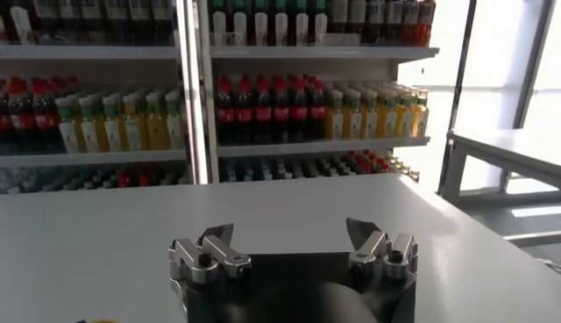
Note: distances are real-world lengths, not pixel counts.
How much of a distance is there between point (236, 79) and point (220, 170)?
1.427 ft

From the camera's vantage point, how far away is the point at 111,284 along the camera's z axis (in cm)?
32.2

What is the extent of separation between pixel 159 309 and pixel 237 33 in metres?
0.972

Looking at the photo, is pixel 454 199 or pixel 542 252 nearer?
pixel 454 199

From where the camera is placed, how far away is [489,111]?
1943mm

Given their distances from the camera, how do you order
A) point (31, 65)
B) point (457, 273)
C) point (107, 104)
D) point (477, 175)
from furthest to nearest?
point (477, 175)
point (31, 65)
point (107, 104)
point (457, 273)

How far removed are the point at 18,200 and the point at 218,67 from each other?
96.8 cm

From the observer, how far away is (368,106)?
115.2 centimetres

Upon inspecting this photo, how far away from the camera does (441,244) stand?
394 millimetres

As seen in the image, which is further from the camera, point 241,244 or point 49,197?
point 49,197

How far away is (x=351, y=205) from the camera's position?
501 mm

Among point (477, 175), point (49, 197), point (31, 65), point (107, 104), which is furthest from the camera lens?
point (477, 175)

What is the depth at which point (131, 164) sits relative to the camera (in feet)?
4.037

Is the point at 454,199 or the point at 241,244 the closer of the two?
the point at 241,244

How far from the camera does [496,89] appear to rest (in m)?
1.907

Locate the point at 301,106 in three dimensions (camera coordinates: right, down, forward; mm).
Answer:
(72, -218, 1120)

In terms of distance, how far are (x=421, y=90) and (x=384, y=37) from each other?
270mm

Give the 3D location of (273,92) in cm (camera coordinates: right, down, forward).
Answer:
(-4.1, -27.2, 111.6)

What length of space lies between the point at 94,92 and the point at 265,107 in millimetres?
691

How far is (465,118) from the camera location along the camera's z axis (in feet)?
6.326

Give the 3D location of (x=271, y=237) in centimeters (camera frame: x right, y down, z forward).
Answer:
(-1.8, 10.7, 41.5)

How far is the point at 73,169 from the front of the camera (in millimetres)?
1271

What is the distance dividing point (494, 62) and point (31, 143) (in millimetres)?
2490
